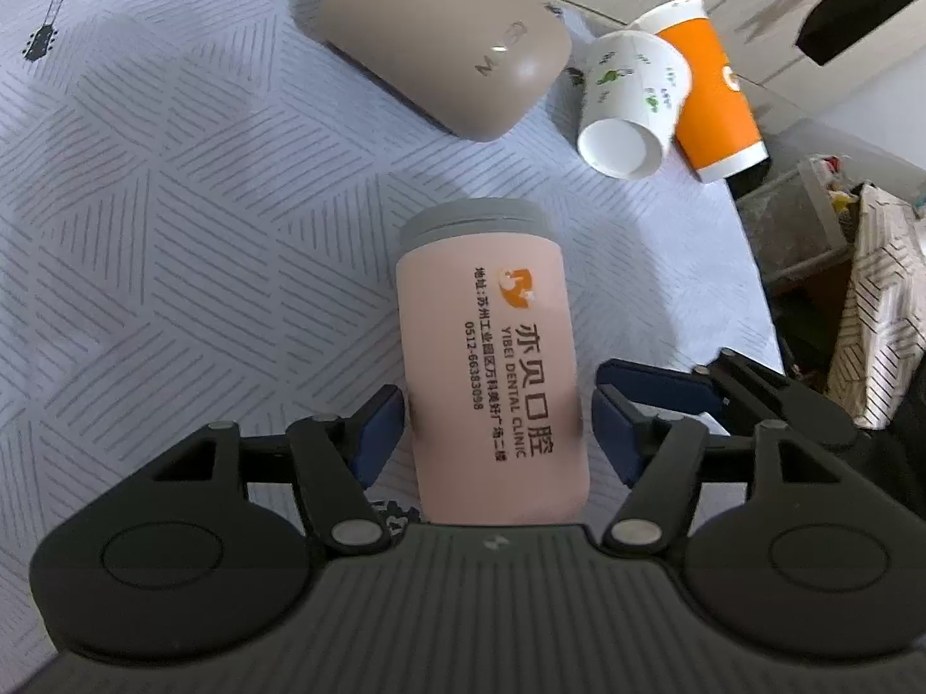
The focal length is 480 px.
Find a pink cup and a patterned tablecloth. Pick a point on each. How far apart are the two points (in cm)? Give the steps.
Pink cup: pixel (488, 375), depth ≈ 13.5 cm
Patterned tablecloth: pixel (137, 222), depth ≈ 14.3 cm
Offset in the image plane ≈ 14.2 cm
Depth offset = 14.3 - 13.5 = 0.8 cm
Straight-line distance = sqrt(offset in the image plane^2 + depth offset^2) = sqrt(14.2^2 + 0.8^2) = 14.2 cm
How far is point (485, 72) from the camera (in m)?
0.179
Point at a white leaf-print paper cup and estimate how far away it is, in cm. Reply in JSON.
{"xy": [634, 101], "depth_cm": 24.3}
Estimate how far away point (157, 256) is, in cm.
14.4
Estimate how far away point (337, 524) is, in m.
0.062
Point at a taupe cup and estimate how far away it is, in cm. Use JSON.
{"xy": [449, 44], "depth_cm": 17.5}
